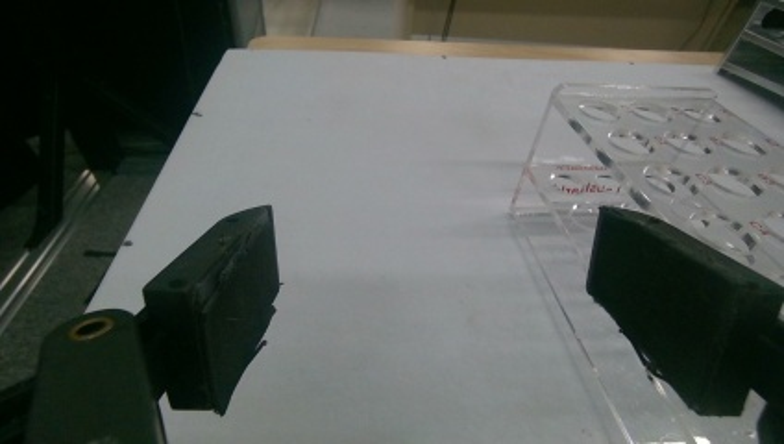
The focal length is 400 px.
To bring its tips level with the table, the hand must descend 66 mm.
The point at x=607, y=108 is 71 mm above the table.
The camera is 142 mm above the table.
